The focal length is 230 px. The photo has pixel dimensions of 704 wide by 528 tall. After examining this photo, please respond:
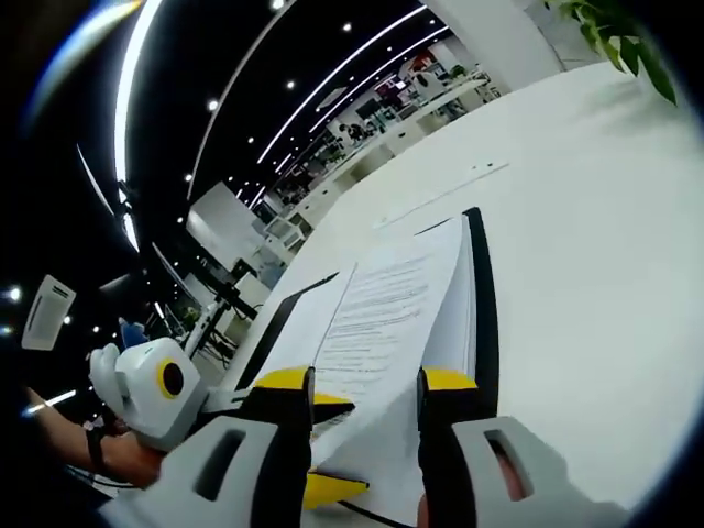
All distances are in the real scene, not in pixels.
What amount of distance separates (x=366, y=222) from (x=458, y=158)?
24.9 cm

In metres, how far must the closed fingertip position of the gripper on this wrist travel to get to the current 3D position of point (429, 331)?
0.071

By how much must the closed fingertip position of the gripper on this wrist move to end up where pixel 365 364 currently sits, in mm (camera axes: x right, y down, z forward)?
(1, 24, 71)

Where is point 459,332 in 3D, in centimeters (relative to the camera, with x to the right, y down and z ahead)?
(7.1, 4.6, 15.3)

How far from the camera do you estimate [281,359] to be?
1.104 ft

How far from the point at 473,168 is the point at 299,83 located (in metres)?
4.953

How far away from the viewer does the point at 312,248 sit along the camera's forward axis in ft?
2.384

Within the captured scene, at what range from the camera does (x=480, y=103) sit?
323.9 centimetres

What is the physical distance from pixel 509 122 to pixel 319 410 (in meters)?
0.609

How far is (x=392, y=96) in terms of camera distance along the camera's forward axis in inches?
149.41

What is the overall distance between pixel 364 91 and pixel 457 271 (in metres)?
6.562

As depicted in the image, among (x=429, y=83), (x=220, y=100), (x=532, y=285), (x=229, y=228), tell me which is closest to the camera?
(x=532, y=285)

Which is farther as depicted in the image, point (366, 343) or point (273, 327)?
point (273, 327)

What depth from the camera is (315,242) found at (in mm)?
767

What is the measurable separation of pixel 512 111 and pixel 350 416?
70.2 centimetres

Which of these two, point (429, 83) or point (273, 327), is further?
point (429, 83)

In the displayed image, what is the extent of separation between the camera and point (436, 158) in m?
0.513

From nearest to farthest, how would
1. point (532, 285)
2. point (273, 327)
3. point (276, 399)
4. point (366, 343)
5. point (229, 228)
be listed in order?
1. point (276, 399)
2. point (532, 285)
3. point (366, 343)
4. point (273, 327)
5. point (229, 228)

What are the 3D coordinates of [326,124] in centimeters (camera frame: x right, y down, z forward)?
(-89.4, -376.3, 518.5)

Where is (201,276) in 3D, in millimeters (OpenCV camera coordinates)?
(-515, 24, 630)

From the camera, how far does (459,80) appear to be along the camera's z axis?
3.235 metres

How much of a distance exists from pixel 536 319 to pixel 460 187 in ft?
0.864

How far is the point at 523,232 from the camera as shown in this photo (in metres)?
0.178

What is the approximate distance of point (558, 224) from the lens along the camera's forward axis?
0.149 m

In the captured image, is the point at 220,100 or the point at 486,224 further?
the point at 220,100

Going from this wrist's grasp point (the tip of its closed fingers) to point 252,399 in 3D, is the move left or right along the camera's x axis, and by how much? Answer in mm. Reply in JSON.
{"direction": "left", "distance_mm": 41}

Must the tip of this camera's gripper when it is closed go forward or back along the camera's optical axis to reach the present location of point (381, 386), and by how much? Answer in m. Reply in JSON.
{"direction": "forward", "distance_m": 0.041}
